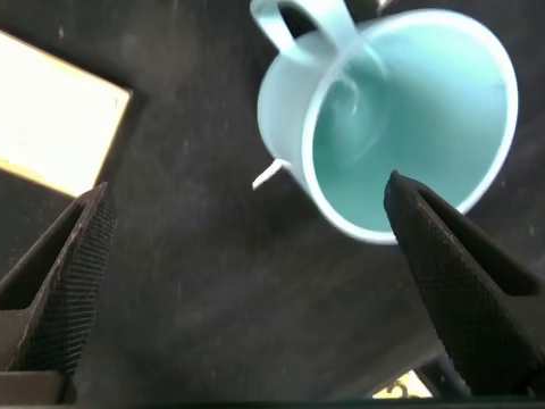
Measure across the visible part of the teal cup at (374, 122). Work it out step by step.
Physical size ≈ 11.0 cm
Endpoints: (257, 122), (516, 122)
Apparent size = 516 - 257 = 259 px
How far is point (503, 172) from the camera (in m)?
0.24
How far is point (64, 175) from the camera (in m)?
0.19
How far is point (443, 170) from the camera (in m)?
0.15
